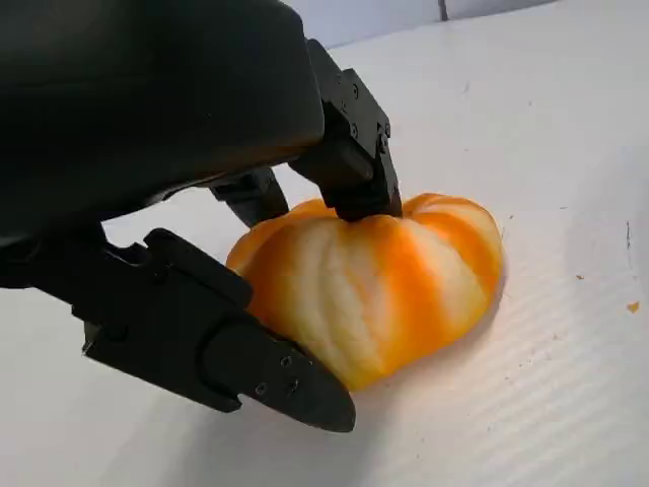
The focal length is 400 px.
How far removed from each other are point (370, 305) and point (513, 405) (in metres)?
0.055

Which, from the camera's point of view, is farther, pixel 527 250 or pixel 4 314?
pixel 4 314

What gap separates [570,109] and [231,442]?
0.249 metres

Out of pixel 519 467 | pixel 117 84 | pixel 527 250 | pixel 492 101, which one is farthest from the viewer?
pixel 492 101

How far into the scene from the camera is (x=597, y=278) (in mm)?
147

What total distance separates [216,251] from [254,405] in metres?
0.120

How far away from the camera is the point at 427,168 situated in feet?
0.772

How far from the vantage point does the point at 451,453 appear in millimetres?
120

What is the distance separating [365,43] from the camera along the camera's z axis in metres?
0.459

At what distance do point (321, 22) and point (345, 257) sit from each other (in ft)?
1.417

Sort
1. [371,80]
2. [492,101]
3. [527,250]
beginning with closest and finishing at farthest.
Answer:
[527,250], [492,101], [371,80]

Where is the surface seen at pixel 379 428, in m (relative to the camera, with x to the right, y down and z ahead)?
(0.017, 0.062, 0.133)

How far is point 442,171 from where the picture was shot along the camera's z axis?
22.8 centimetres

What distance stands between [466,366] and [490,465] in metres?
0.033

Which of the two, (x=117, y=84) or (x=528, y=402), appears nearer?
(x=117, y=84)

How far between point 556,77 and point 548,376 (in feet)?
0.718

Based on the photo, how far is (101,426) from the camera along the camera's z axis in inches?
6.90

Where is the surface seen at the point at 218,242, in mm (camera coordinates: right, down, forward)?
(-72, -1, 258)

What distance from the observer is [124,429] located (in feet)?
0.556

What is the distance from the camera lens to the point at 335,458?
131mm

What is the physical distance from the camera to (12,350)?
0.246 meters

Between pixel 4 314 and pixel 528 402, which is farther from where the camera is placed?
pixel 4 314

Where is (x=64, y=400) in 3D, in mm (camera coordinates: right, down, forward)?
(-132, 77, 196)
